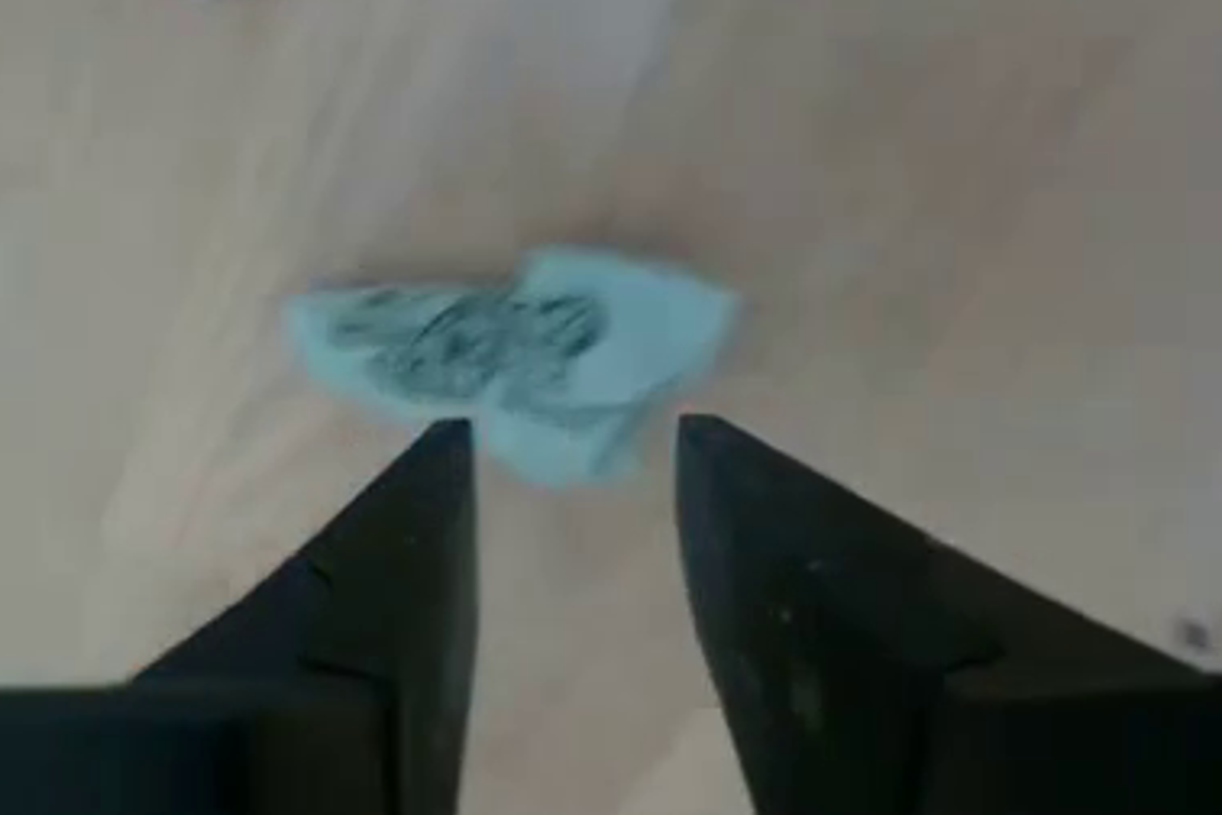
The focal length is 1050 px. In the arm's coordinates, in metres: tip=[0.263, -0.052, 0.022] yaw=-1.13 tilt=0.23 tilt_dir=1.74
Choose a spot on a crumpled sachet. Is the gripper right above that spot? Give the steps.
Crumpled sachet: at (512, 347)
Spot straight below the gripper: (600, 339)
Error right in the picture ≈ -0.012 m
Error up in the picture ≈ -0.002 m
Picture right, in the arm's axes = (cos(yaw), sin(yaw)) = (cos(-1.13), sin(-1.13)) = (0.427, -0.904)
Picture up, in the arm's axes = (-sin(yaw), cos(yaw)) = (0.904, 0.427)
Move = error right * picture right + error up * picture up = -0.012 * (0.427, -0.904) + (-0.002) * (0.904, 0.427) = (-0.007, 0.010) m
New position = tip + move = (0.263, -0.052) + (-0.007, 0.010) = (0.256, -0.042) m
Distance to move = sqrt((-0.007)^2 + 0.010^2) = 0.012 m
Lined up (within 0.02 m)? 0.012 < 0.02, so yes
